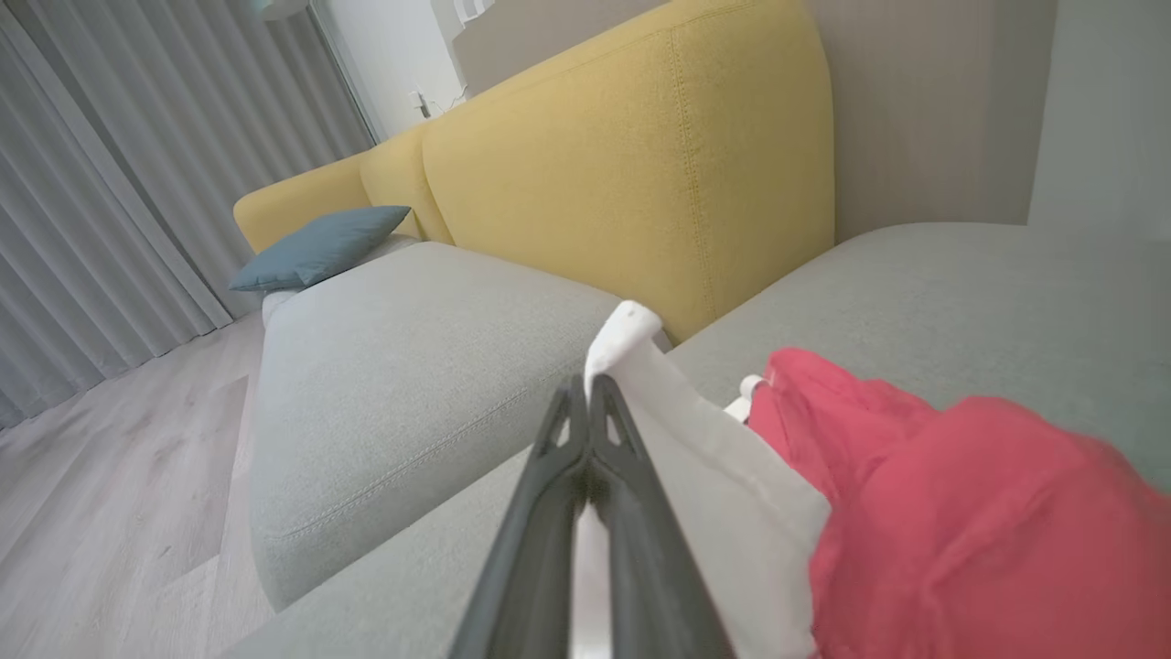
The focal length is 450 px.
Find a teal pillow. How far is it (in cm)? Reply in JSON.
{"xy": [315, 253], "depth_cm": 137.0}
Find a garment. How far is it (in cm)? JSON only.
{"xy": [993, 552], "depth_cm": 16.7}
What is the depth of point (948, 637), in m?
0.158
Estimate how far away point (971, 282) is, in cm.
38.6
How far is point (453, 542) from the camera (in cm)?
31.7
